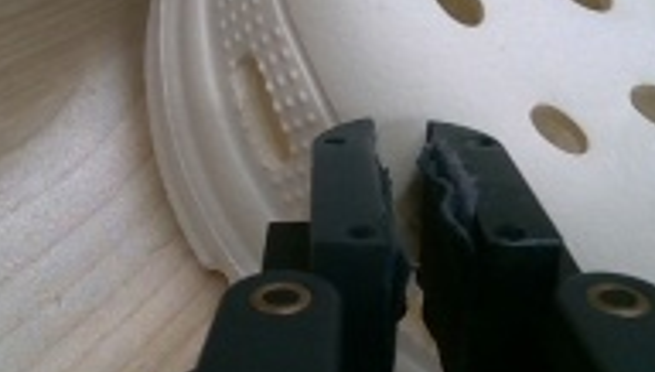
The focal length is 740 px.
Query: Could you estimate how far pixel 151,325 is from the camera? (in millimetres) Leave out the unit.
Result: 138
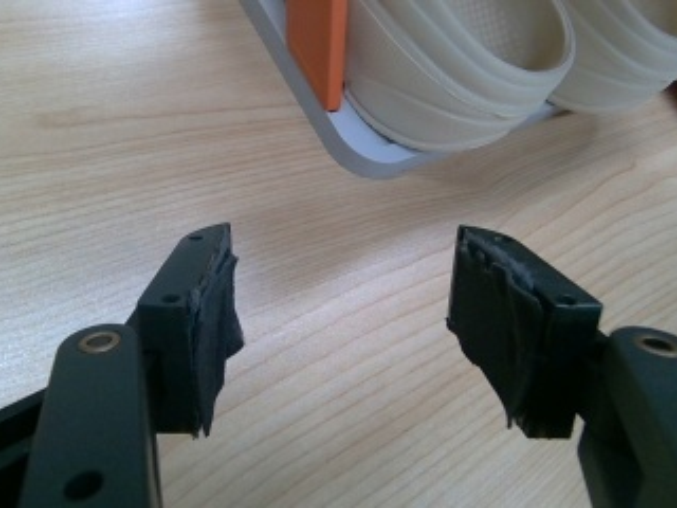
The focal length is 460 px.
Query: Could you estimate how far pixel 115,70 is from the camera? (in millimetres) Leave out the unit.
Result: 173
